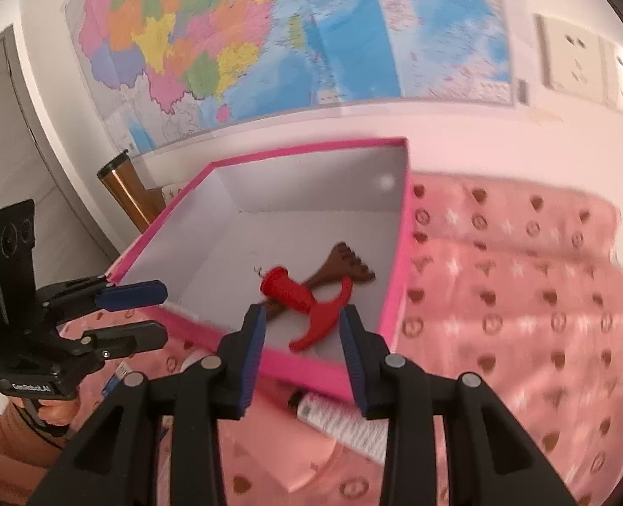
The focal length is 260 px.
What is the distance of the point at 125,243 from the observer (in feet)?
4.081

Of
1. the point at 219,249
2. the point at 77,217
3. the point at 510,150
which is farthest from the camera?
the point at 77,217

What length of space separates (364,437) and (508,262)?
23.3 centimetres

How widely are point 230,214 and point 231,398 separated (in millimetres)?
386

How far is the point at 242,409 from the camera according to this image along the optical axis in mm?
68

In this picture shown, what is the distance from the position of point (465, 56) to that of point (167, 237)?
1.366 ft

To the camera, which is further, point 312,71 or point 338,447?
point 312,71

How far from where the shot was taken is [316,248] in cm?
32.7

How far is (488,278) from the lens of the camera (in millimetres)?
232

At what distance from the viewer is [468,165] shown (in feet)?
0.862

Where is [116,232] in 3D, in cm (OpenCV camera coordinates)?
(-110.7, -11.3, 119.6)

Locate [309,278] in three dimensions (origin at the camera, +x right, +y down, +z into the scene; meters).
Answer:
(-0.003, 0.028, 0.286)

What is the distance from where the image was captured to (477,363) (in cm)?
17.7

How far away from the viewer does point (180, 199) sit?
0.328 metres

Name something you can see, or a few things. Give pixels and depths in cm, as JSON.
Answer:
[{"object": "brown tumbler", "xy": [125, 192], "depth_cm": 43.3}, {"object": "dark cap", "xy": [297, 399], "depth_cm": 19.0}, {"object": "scratcher", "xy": [346, 269], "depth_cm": 27.5}, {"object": "corkscrew", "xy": [308, 307], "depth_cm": 24.2}]

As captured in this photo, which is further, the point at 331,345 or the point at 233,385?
the point at 331,345

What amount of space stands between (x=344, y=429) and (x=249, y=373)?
0.133 m

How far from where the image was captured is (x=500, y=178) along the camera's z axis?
0.249 metres
